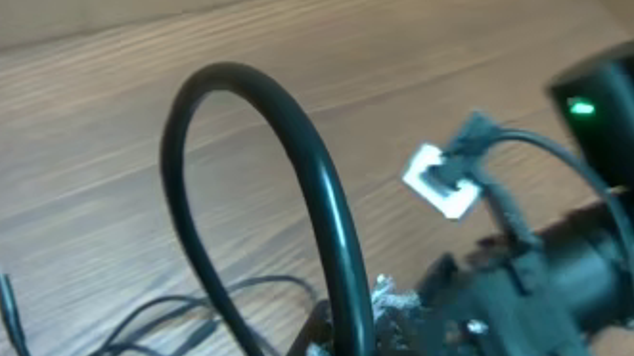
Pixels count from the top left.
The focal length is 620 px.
**Question:** Along the viewing direction, how far away is point (213, 328)?
**Answer:** roughly 51.6cm

**Question:** is point (372, 33) further away than 30cm from cam
**Answer:** yes

**Question:** Depth ordering question: point (368, 16) in front of point (259, 272) relative to the camera?
**Answer:** no

**Question:** Is the camera more than 29cm away from point (83, 244)?
**Answer:** yes

**Question:** Determine the distance from point (259, 272) to point (209, 194).
**Answer:** roughly 8.5cm

**Question:** camera to point (558, 240) distance pls
**Answer:** roughly 31.4cm

**Question:** the depth at point (209, 194)?
**Answer:** roughly 57.3cm

